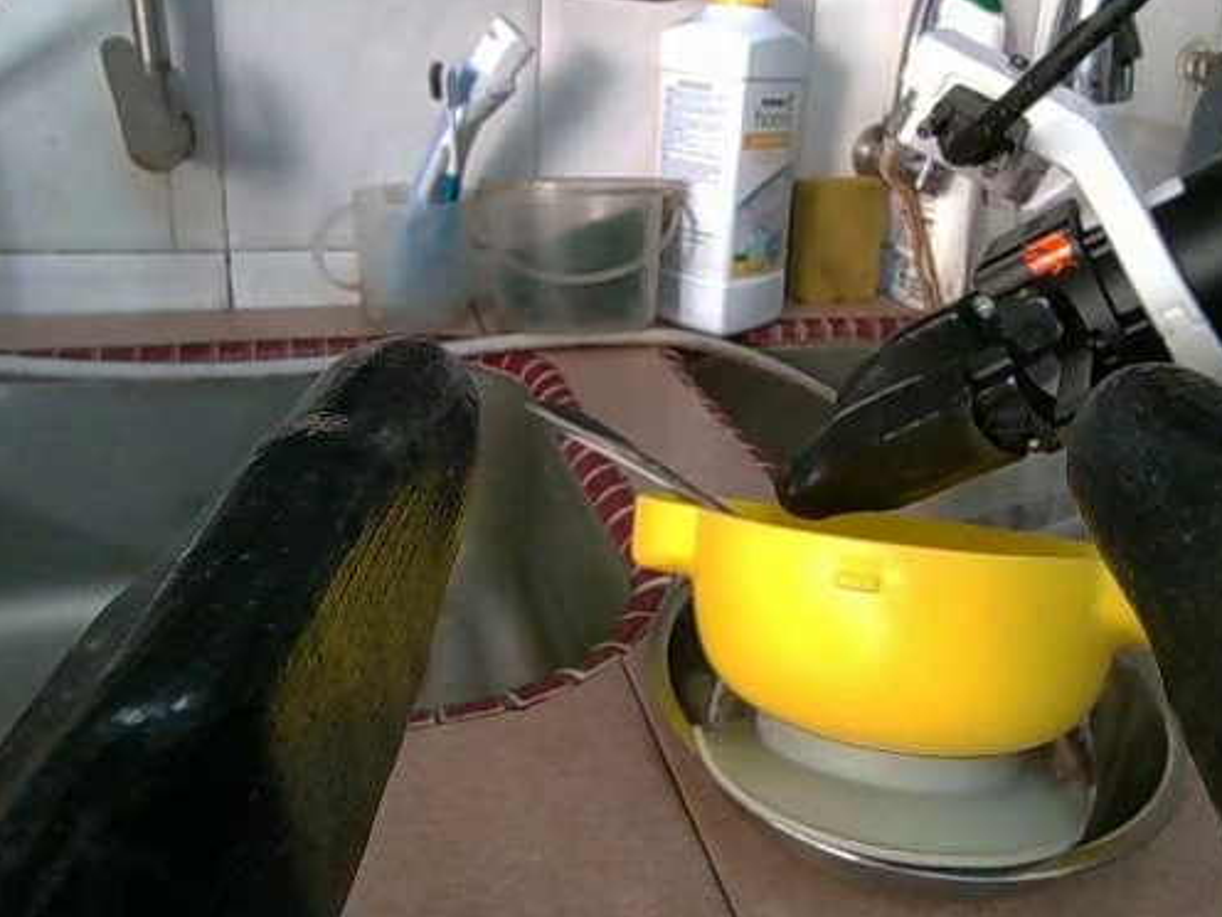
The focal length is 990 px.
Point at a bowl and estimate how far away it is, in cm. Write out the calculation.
Location: (875, 629)
Edge pixels: (699, 617), (1116, 652)
Size in the image = √((1116 - 699)² + (652 - 617)²) = 418 px
True size ≈ 10.0 cm
Distance = focal length × true size / size in the image = 990 × 10.0 / 418 = 23.7 cm
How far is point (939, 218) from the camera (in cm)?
72.7
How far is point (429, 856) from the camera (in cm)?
23.9
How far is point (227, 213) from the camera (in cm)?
61.4
